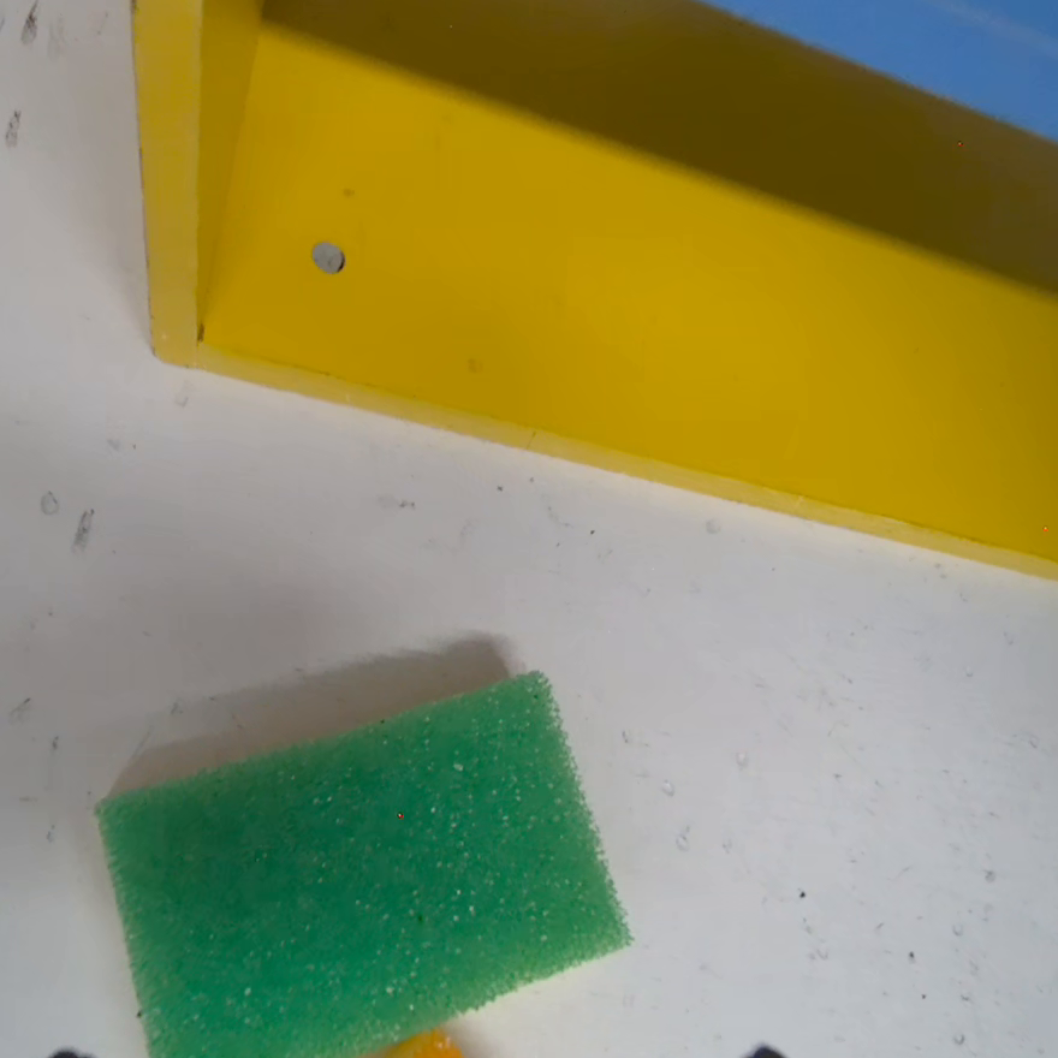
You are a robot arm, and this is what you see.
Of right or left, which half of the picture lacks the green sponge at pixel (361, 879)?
right
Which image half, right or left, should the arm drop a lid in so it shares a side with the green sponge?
left
